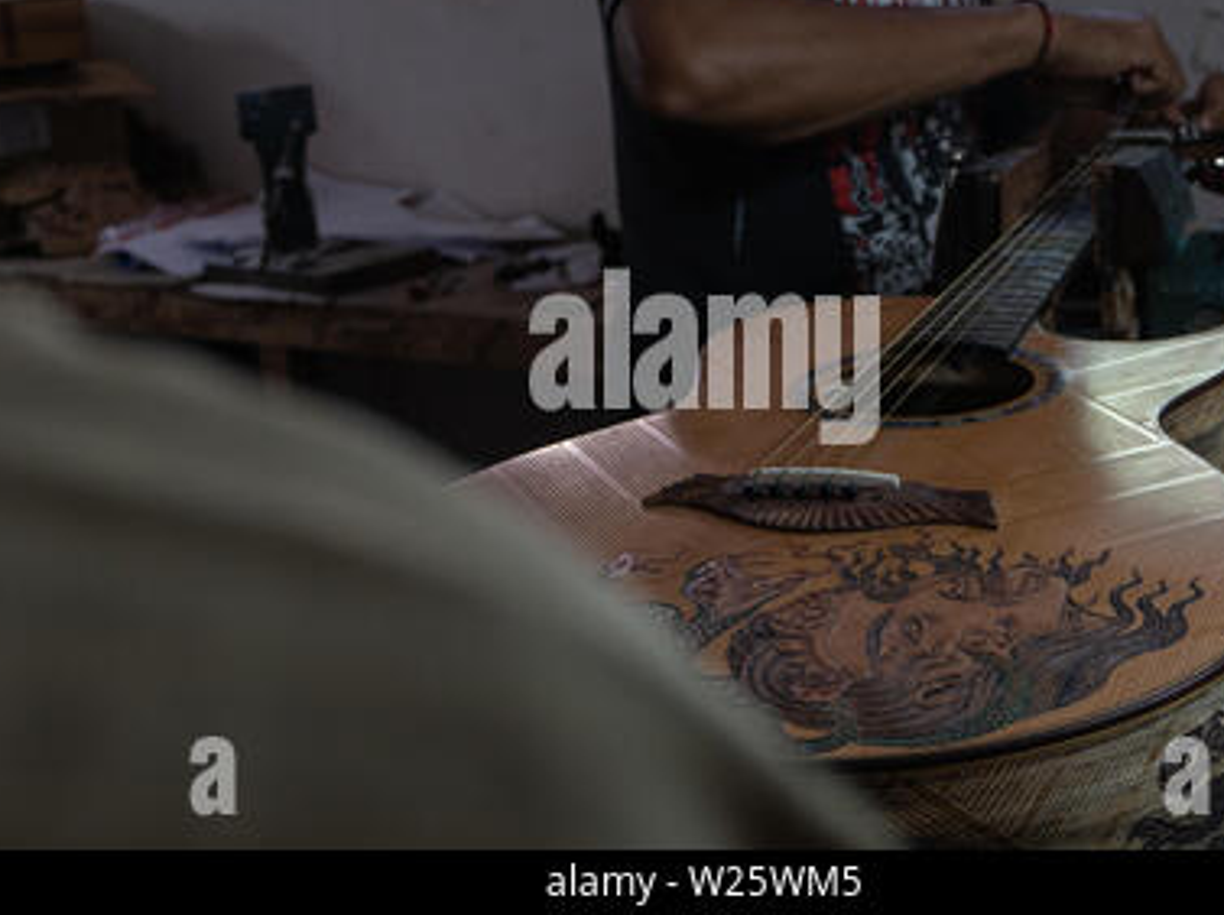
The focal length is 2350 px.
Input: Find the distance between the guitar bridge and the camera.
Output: Around 1175 mm
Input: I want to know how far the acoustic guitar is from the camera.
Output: Around 1104 mm
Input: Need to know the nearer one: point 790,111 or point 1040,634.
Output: Point 1040,634
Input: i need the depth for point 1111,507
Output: Around 1163 mm
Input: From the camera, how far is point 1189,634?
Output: Around 1037 mm
